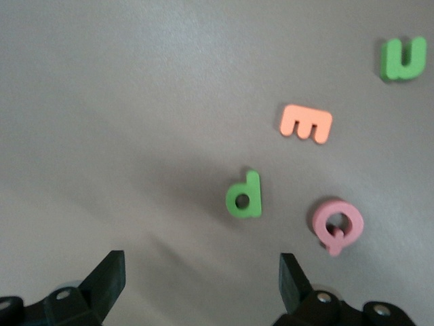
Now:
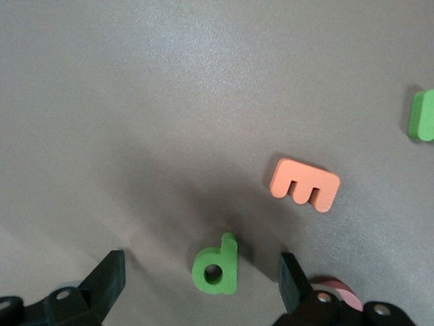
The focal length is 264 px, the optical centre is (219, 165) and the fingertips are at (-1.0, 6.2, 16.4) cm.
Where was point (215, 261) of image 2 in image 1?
[242, 190]
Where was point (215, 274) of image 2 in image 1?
[244, 201]
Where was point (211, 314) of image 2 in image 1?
[244, 237]
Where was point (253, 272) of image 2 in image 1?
[274, 198]
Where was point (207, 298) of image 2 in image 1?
[239, 223]
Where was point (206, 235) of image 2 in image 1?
[233, 174]
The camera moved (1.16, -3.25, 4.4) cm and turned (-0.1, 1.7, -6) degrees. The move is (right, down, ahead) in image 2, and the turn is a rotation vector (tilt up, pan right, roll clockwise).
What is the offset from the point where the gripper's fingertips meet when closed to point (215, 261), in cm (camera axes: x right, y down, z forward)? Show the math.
Same point in image 1: (242, 190)
Lens distortion: small
With the camera's turn undone = (242, 190) rotated by (0.1, -1.7, 6) degrees = (231, 191)
Disparity in y = 191 − 261 = -70 px
Pixels from centre = 191 − 165 = 26 px
Depth = (focal length × move down − pixels from centre × move ahead) / disparity = (264 × (-3.25) − 26 × 4.4) / (-70) = (-858 − 114.4) / (-70) = -972.4 / (-70) = 13.9 cm
Right of the camera = (x − centre x) × depth / focal length = (215 − 219) × 13.9 / 264 = -0.2 cm
Down from the camera = (y − centre y) × depth / focal length = (261 − 165) × 13.9 / 264 = 5.1 cm
Offset = (right, down, depth) − fingertips = (-0.2, 5.1, 13.9) − (-1.0, 6.2, 16.4) = (0.8, -1.1, -2.5) cm
If I closed now, would that point be between the fingertips? maybe
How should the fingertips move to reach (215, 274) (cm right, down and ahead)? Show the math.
Same point in image 1: (244, 201)
Lens distortion: small
With the camera's turn undone = (244, 201) rotated by (0.1, -1.7, 6) degrees = (232, 202)
Disparity in y = 202 − 274 = -72 px
Pixels from centre = 202 − 165 = 37 px
Depth = (focal length × move down − pixels from centre × move ahead) / disparity = (264 × (-3.25) − 37 × 4.4) / (-72) = (-858 − 162.8) / (-72) = -1020.8 / (-72) = 14.2 cm
Right of the camera = (x − centre x) × depth / focal length = (215 − 219) × 14.2 / 264 = -0.2 cm
Down from the camera = (y − centre y) × depth / focal length = (274 − 165) × 14.2 / 264 = 5.9 cm
Offset = (right, down, depth) − fingertips = (-0.2, 5.9, 14.2) − (-1.0, 6.2, 16.4) = (0.8, -0.3, -2.2) cm
If I closed now, would that point be between the fingertips? yes
